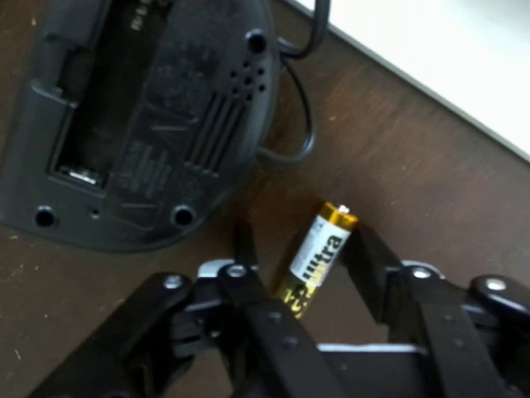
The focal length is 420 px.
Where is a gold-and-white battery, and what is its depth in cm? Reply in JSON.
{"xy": [315, 251], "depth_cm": 15.9}
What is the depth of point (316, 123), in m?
0.159
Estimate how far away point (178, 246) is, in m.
0.171
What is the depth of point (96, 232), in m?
0.126
